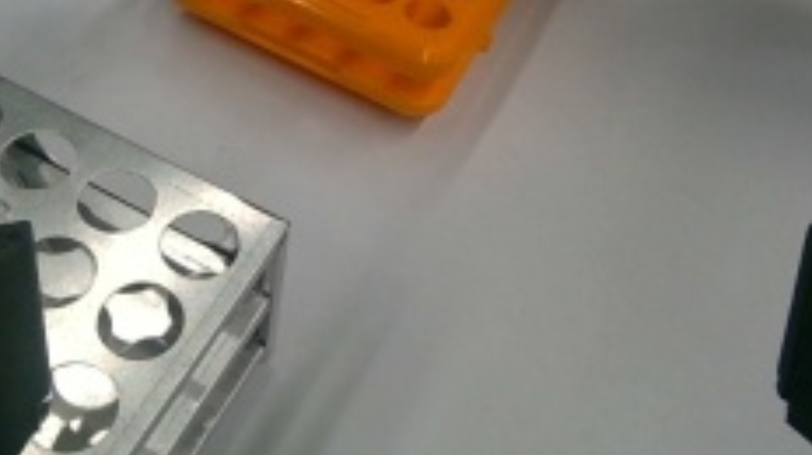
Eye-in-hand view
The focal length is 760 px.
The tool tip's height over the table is 0.137 m.
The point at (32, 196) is 0.075 m above the table.
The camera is 0.233 m above the table.
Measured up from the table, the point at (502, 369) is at 0.000 m.
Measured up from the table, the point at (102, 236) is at 0.076 m.
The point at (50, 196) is 0.075 m above the table.
